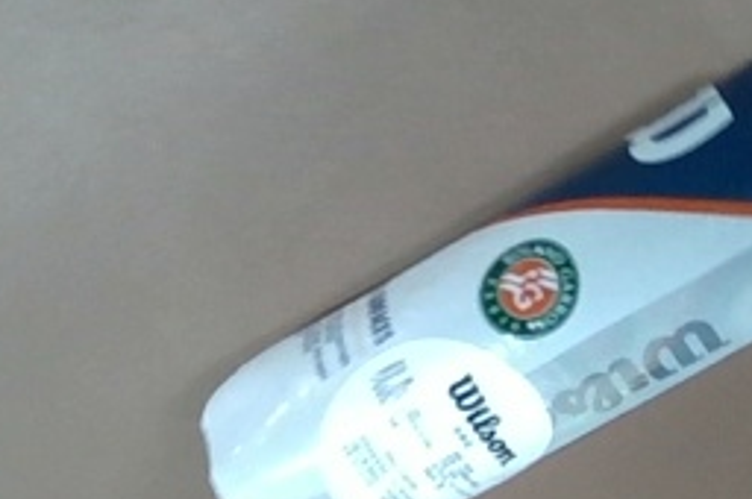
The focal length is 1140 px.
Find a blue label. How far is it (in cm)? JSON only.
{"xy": [727, 151], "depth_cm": 32.2}
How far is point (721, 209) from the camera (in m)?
0.32
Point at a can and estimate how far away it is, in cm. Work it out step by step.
Position in the image: (727, 218)
Edge pixels: (478, 230), (589, 430)
Size in the image = sqrt((589 - 478)**2 + (430 - 230)**2) = 229 px
True size ~ 6.8 cm
Distance = focal length * true size / size in the image = 1140 * 6.8 / 229 = 33.9 cm
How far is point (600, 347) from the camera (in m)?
0.33
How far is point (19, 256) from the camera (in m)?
0.39
